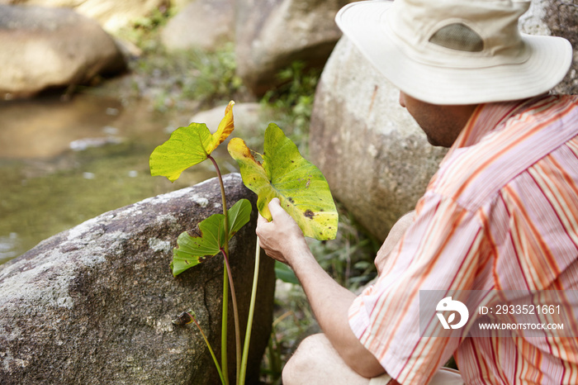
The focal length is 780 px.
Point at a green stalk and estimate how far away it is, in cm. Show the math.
Pixel: (234, 315)
Endpoints: (223, 250), (241, 382)
Apparent size = √((241 − 223)² + (382 − 250)²) = 133 px
Actual size ≈ 30.4 cm
Distance from the camera = focal length × actual size ÷ apparent size = 780 × 30.4 ÷ 133 = 178.3 cm
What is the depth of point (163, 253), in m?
1.797
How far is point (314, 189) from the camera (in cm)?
175.1
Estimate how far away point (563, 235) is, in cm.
136.2
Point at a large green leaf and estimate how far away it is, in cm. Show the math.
Pixel: (288, 183)
Endpoints: (238, 138), (336, 233)
Apparent size = √((336 − 238)² + (233 − 138)²) = 136 px
Actual size ≈ 30.8 cm
Distance from the camera = focal length × actual size ÷ apparent size = 780 × 30.8 ÷ 136 = 176.6 cm
